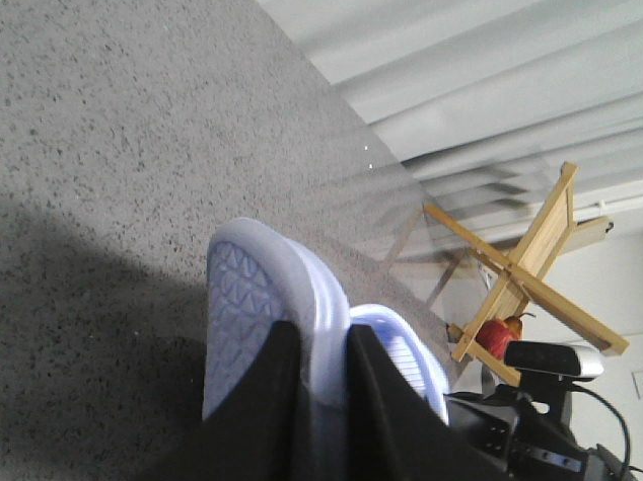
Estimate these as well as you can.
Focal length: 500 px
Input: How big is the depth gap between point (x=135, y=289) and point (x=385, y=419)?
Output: 7.4 inches.
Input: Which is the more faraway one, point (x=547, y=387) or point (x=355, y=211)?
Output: Point (x=355, y=211).
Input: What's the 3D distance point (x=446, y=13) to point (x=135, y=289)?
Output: 17.3 inches.
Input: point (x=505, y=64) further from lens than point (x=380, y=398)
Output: Yes.
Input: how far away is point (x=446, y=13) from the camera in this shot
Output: 20.7 inches.
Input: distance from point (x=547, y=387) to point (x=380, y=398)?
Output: 14.8 inches.
